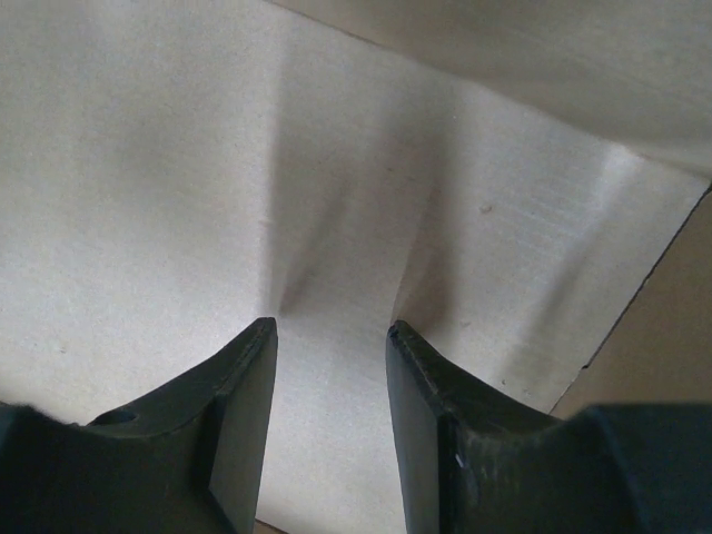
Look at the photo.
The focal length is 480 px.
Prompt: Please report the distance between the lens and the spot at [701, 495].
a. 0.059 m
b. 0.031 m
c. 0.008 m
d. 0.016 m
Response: b. 0.031 m

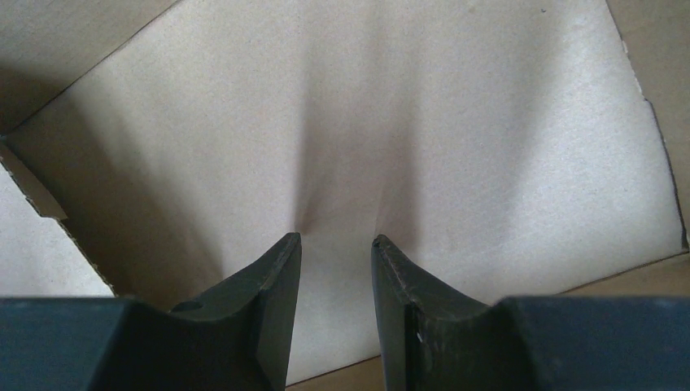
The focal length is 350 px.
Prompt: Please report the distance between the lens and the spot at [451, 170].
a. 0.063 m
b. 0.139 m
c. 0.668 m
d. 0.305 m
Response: b. 0.139 m

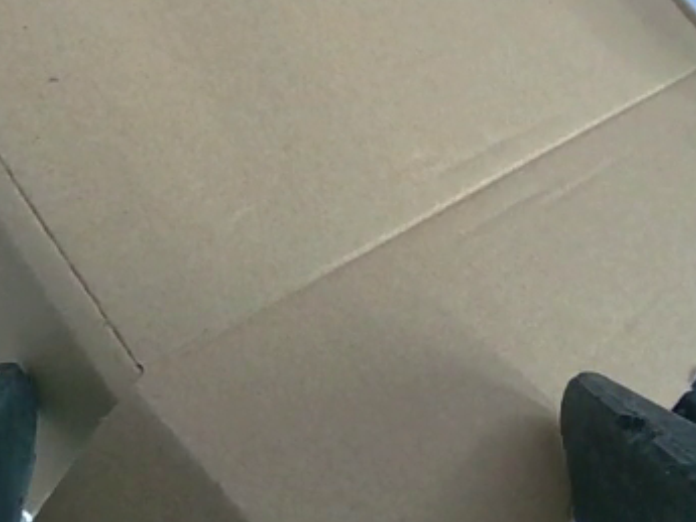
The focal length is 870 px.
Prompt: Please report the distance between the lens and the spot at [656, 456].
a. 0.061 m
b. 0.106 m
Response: b. 0.106 m

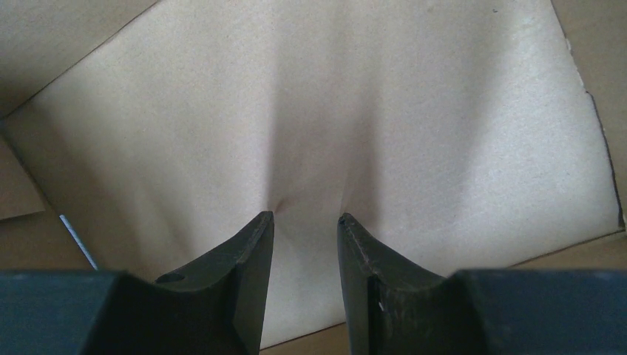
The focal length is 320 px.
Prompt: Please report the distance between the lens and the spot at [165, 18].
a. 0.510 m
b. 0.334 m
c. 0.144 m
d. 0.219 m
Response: c. 0.144 m

